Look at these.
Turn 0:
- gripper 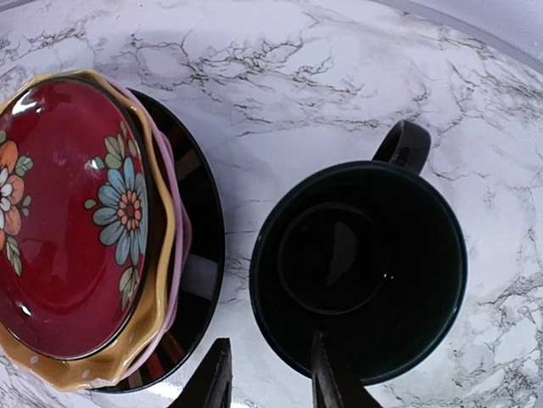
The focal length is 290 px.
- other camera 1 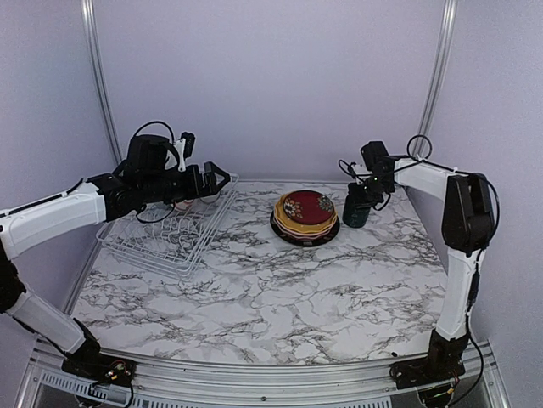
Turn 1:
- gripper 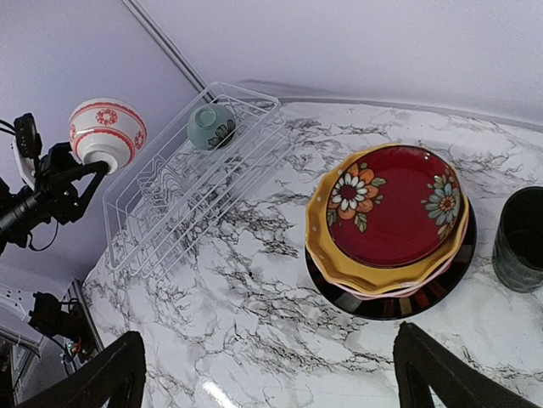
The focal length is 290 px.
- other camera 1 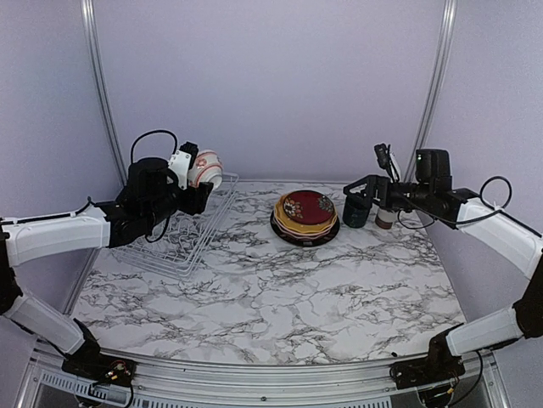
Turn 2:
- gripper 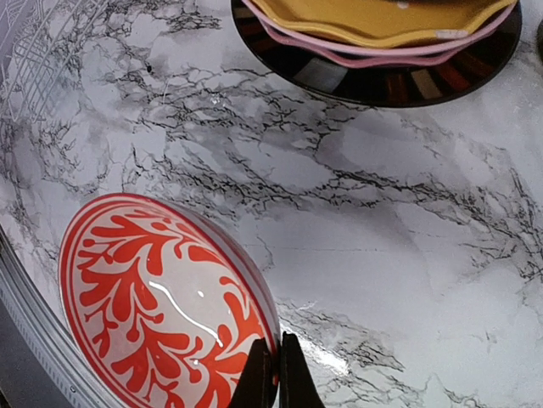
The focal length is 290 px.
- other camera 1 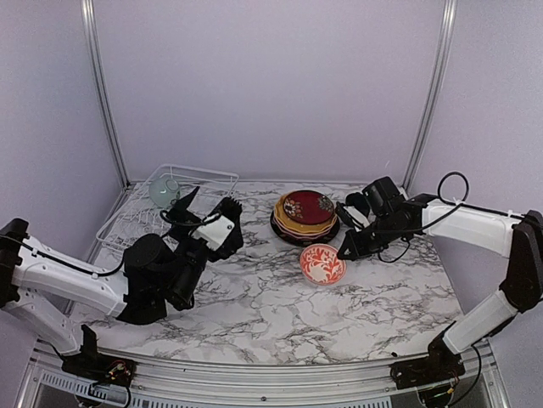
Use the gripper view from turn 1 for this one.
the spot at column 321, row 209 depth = 373 mm
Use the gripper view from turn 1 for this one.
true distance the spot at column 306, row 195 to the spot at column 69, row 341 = 701 mm
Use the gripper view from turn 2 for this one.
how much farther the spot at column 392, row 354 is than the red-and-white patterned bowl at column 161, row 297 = 26 mm
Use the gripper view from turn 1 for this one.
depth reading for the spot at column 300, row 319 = 360 mm
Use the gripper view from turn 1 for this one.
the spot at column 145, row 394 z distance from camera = 399 mm
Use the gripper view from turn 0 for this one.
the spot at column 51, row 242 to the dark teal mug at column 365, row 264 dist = 191 mm
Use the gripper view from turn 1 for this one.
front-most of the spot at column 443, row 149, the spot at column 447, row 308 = the spot at column 447, row 308
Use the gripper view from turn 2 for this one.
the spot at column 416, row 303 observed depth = 167 mm
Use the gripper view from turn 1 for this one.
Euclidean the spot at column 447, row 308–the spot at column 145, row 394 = 480 mm
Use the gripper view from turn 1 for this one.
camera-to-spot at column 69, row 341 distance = 589 mm
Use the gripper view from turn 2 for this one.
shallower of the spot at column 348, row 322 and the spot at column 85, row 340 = the spot at column 85, row 340
